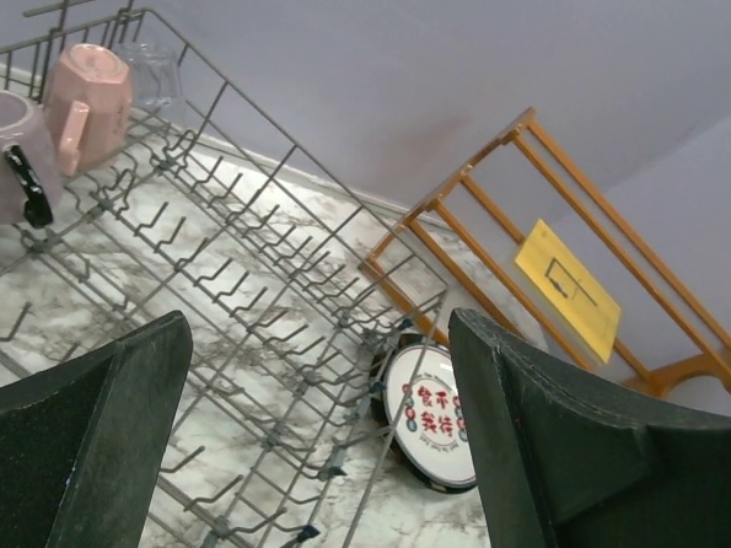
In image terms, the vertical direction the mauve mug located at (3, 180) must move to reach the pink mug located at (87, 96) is up.
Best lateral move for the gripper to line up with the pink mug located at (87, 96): left.
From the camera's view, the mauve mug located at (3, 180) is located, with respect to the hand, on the left.
